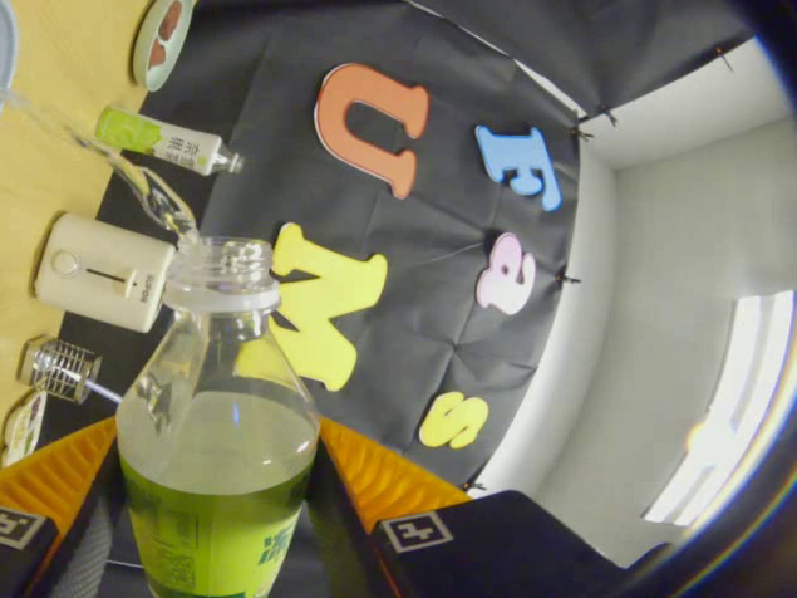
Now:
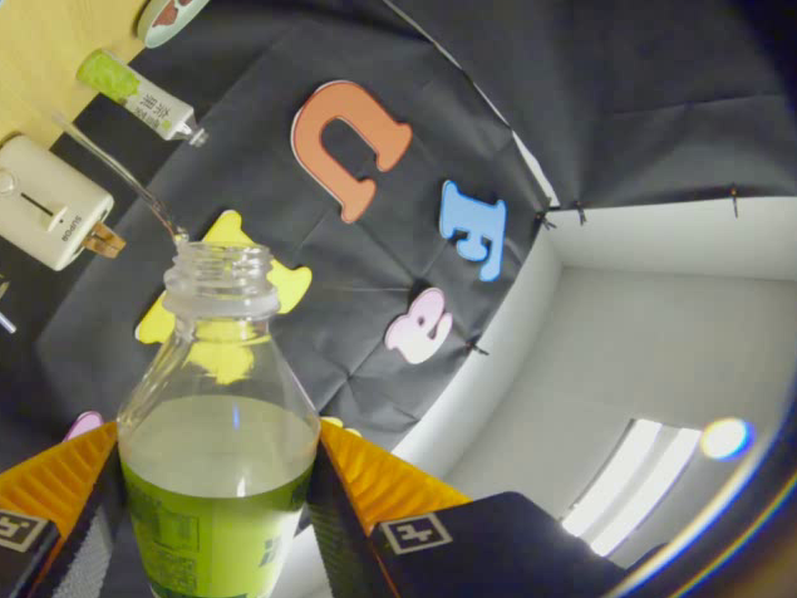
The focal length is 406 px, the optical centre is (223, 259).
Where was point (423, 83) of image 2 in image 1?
[416, 42]
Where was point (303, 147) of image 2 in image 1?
[333, 140]
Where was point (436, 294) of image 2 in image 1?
[509, 239]
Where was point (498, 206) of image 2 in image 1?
[534, 134]
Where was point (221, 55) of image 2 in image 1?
[223, 77]
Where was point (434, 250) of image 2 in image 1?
[492, 197]
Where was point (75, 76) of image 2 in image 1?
[95, 139]
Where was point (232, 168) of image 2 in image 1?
[277, 182]
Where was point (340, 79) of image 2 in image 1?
[341, 64]
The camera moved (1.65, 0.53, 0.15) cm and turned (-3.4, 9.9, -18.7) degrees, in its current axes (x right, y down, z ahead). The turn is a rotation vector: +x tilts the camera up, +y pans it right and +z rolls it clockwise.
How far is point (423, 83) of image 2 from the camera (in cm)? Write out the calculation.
Same point in image 1: (416, 42)
Lens distortion: too large to triangulate
Depth by eye ≈ 87.3 cm
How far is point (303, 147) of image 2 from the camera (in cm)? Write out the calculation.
Same point in image 1: (333, 140)
Lens distortion: too large to triangulate
Depth by eye ≈ 83.5 cm
